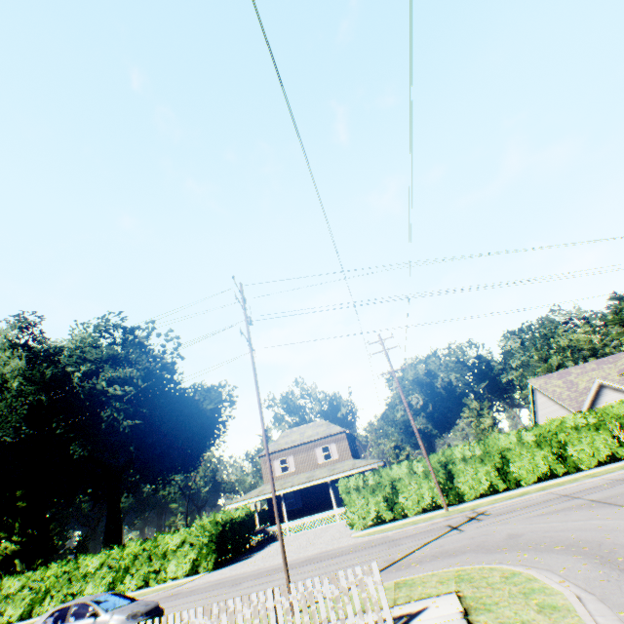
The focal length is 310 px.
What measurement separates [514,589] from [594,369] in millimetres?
37037

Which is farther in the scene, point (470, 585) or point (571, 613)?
point (470, 585)

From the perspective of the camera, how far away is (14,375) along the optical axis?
131ft

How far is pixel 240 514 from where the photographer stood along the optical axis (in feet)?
89.9

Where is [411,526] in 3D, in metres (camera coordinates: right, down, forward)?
(5.48, 11.73, 17.09)

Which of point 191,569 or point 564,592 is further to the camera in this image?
point 191,569

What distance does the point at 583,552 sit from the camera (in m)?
7.93

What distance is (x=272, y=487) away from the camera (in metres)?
10.5

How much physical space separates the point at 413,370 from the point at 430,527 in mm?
52280

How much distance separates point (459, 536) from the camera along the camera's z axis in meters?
12.6

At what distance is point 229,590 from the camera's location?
47.8 ft

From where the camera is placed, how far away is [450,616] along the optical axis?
6.44 meters

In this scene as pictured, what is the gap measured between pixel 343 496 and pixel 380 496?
2.51 meters

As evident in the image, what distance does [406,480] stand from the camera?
21.1 metres

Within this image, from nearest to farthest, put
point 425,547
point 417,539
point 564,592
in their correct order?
point 564,592
point 425,547
point 417,539

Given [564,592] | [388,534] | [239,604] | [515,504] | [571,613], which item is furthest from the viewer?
[388,534]

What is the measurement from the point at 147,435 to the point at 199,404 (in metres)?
8.04

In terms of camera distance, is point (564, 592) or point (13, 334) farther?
point (13, 334)

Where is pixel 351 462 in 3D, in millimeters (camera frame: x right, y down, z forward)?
(4105, 15661, 32438)

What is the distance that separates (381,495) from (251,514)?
622 inches

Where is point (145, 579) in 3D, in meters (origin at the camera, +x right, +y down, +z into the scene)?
(-11.80, 18.99, 22.14)

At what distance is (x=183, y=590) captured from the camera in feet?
57.6

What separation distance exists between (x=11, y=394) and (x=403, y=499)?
49857 millimetres
